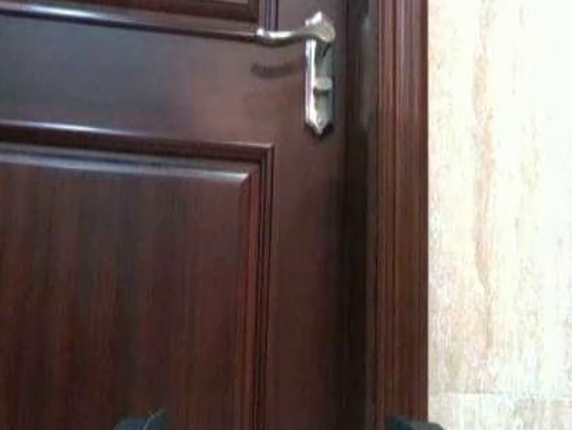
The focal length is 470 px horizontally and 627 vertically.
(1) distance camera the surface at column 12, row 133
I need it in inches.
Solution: approx. 24.4 inches
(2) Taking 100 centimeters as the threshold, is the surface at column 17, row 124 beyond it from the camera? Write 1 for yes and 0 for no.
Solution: 0
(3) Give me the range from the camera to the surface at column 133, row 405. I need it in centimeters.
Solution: approx. 59.9 centimeters
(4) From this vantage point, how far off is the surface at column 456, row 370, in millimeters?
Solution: approx. 574 millimeters
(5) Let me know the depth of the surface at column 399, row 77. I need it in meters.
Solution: approx. 0.608 meters
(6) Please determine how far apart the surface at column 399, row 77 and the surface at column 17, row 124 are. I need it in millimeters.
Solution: approx. 508 millimeters
